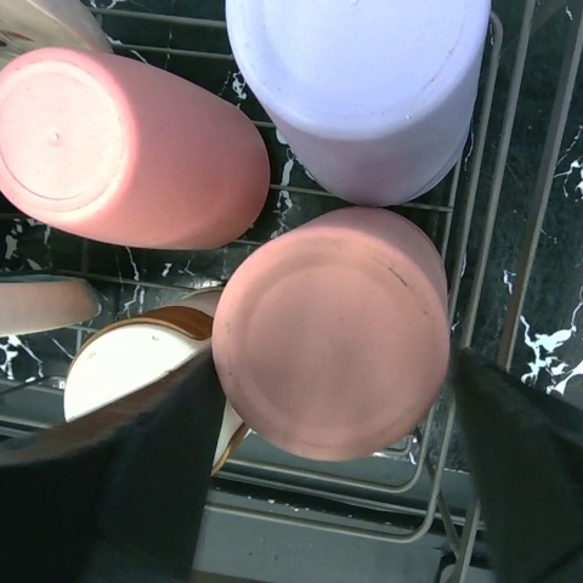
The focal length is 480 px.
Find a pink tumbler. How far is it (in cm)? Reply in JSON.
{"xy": [105, 146], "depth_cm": 13.9}
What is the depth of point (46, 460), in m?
0.065
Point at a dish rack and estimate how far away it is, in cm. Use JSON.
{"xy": [442, 213], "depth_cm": 25.9}
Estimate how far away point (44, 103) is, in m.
0.139
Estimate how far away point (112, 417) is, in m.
0.091
